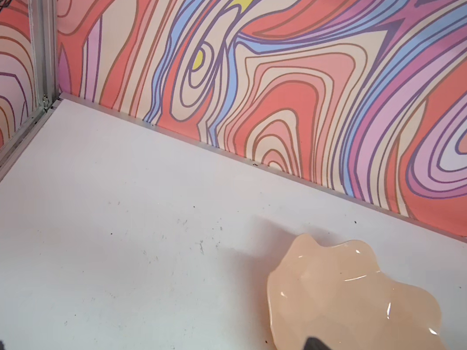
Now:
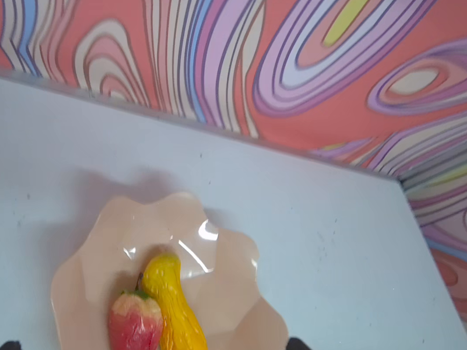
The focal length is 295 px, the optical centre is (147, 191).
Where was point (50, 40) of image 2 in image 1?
[234, 123]
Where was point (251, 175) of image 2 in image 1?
[408, 248]
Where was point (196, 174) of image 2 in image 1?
[353, 237]
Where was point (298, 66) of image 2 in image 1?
[458, 153]
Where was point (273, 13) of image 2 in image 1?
[435, 108]
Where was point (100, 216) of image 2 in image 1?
[293, 246]
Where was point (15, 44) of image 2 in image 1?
[208, 124]
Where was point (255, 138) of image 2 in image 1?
[405, 216]
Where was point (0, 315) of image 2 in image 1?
[209, 309]
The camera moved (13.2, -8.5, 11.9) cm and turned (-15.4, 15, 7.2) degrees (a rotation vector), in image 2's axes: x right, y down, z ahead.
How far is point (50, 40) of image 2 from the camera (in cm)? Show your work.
In image 1: (234, 123)
Lens distortion: small, but non-square pixels can throw off triangulation
Depth by eye ≈ 41.3 cm
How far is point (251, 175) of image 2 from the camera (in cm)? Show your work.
In image 1: (408, 248)
Lens distortion: small
Corrected for the turn = (408, 248) rotated by (15.4, -15, -7.2) degrees = (293, 142)
Parallax in x = 293 − 251 = 42 px
Pixels from centre = 293 − 147 = 146 px
Depth = (focal length × move right − pixels from centre × move ahead) / parallax = (295 × 13.2 − 146 × 11.9) / 42 = (3894 − 1737.4) / 42 = 2156.6 / 42 = 51.3 cm
